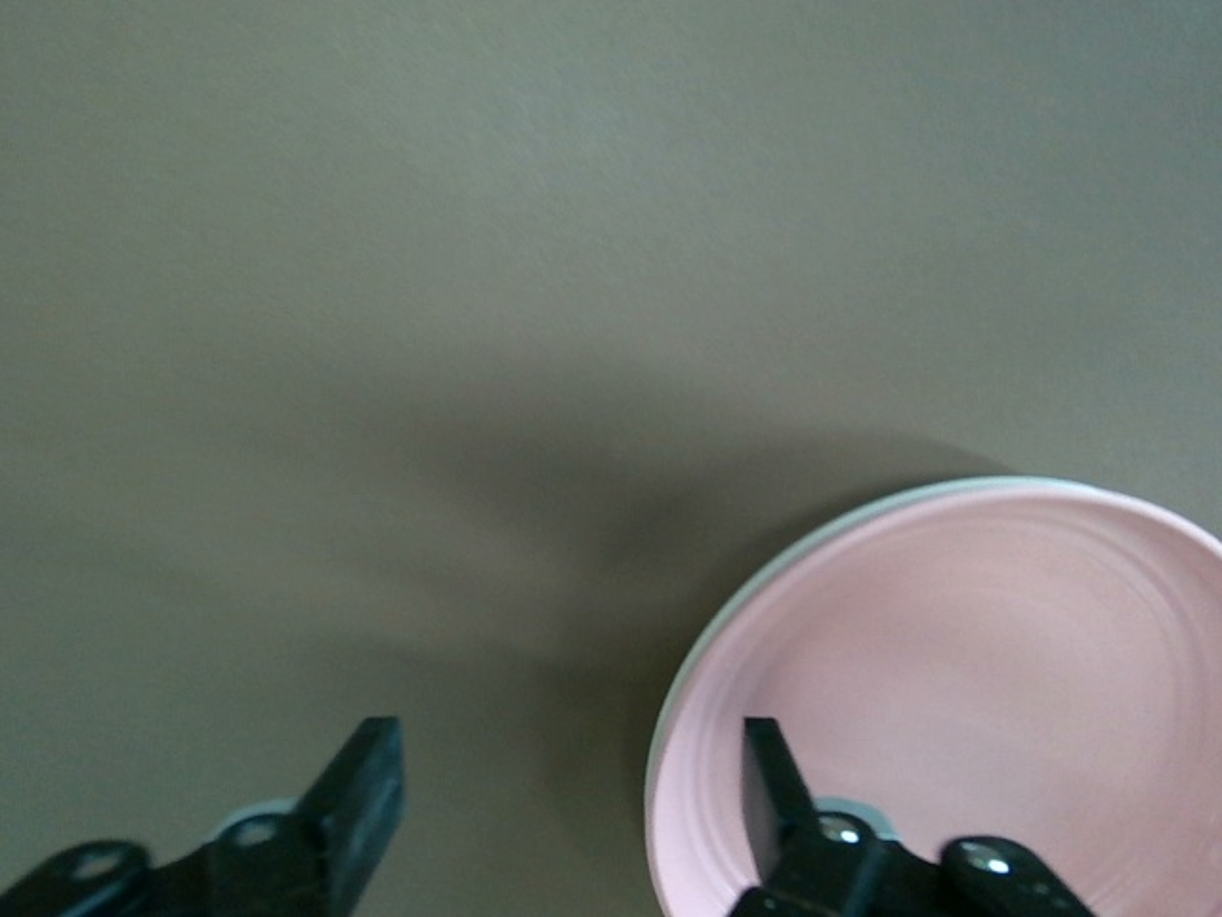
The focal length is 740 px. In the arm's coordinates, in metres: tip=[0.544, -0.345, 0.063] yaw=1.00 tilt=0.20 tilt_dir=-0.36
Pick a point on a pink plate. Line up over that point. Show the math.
Pink plate: pixel (986, 654)
Where the gripper would land: (573, 608)
Offset right in the image ≈ 0.127 m
Offset up in the image ≈ -0.016 m
Image right, in the arm's axes = (cos(yaw), sin(yaw)) = (cos(1.00), sin(1.00)) = (0.540, 0.841)
Image up, in the arm's axes = (-sin(yaw), cos(yaw)) = (-0.841, 0.540)
Move = offset right × image right + offset up × image up = 0.127 × (0.540, 0.841) + (-0.016) × (-0.841, 0.540) = (0.082, 0.098) m
Goal = tip + move = (0.544, -0.345) + (0.082, 0.098) = (0.626, -0.247) m
Distance to move = √(0.082² + 0.098²) = 0.128 m
Lined up before the move (within 0.02 m)? 0.128 ≥ 0.02, so no
